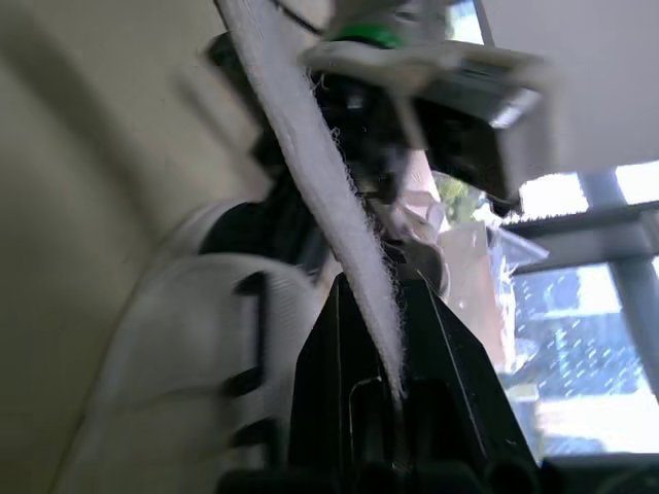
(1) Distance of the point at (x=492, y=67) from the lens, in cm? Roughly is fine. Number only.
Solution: 12
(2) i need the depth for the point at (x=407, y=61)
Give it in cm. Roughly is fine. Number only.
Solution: 13
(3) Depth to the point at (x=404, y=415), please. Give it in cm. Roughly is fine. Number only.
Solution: 6
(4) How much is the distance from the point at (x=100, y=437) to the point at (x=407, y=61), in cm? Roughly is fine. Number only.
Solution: 14
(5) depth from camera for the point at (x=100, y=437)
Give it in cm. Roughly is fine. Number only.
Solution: 11
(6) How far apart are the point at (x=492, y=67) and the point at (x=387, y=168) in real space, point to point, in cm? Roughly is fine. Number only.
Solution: 5
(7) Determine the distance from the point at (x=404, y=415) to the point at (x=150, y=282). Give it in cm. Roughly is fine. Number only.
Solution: 11
